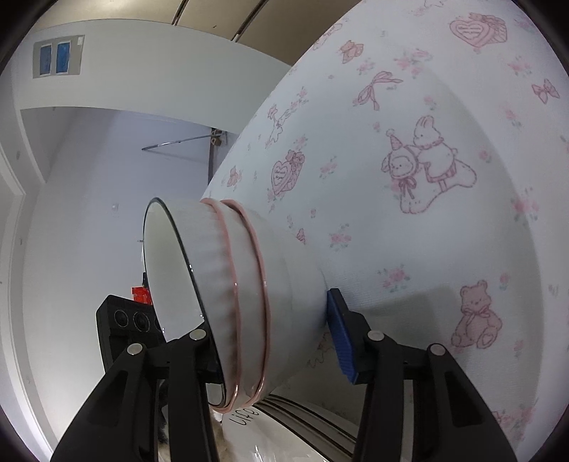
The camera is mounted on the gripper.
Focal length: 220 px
Question: From this vantage point, how far off is the point at x=362, y=141 in mm? Digits only.
Answer: 116

Question: The point at x=362, y=141 is how far from the point at x=233, y=261 in mm? Digits only.
Answer: 101

Question: What's the depth to the point at x=233, y=261 in mm? Digits only.
Answer: 74

Question: how far away is the point at x=109, y=272 from the camera in this shot
Measure in mm. Digits only.
Answer: 1828

Question: how far is it the point at x=113, y=241 to the point at x=257, y=262
Measure in mm. Digits only.
Answer: 2648

